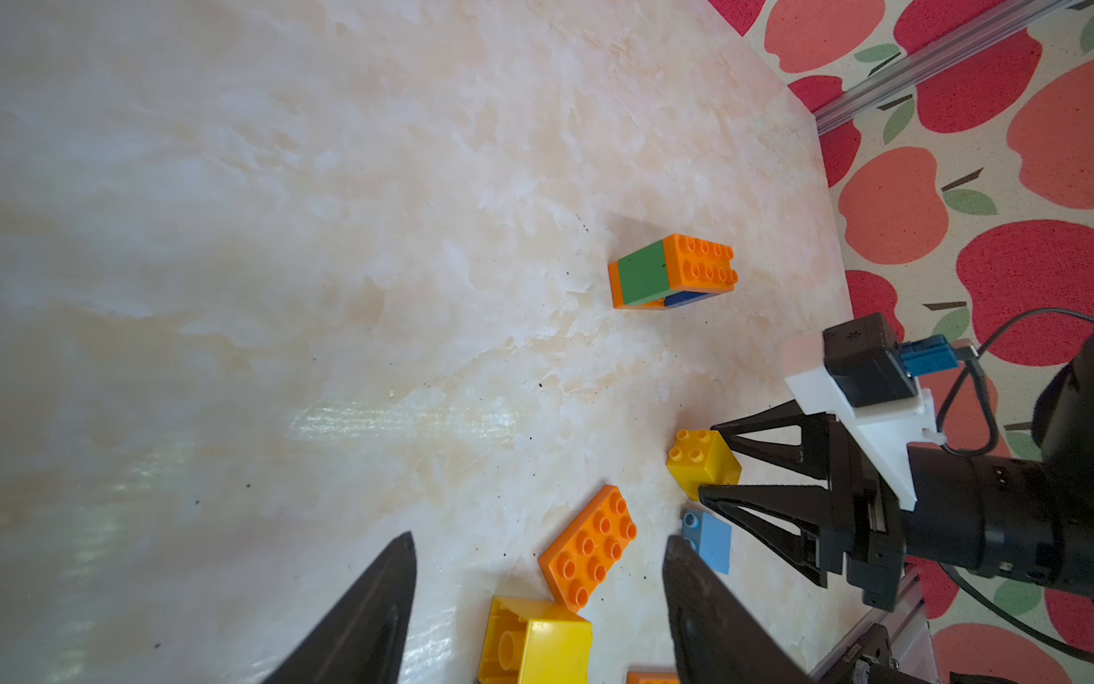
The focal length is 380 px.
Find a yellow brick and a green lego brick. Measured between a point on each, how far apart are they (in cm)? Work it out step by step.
Yellow brick: at (701, 461), depth ~ 26.3 cm
Green lego brick: at (644, 274), depth ~ 25.7 cm
Difference across the image ~ 12.7 cm
Depth difference = 26.3 - 25.7 = 0.6 cm
Straight-line distance = sqrt(difference across the image**2 + depth difference**2) = sqrt(12.7**2 + 0.6**2) = 12.7 cm
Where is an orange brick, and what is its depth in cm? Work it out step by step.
Pixel: (583, 554)
Edges: (552, 592), (627, 511)
Apparent span = sqrt((627 - 552)**2 + (592 - 511)**2) = 110 px
Actual span ~ 6.3 cm
Distance = focal length * actual span / apparent span = 380 * 6.3 / 110 = 21.8 cm
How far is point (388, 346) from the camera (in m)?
0.180
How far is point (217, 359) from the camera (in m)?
0.142
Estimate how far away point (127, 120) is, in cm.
13.9
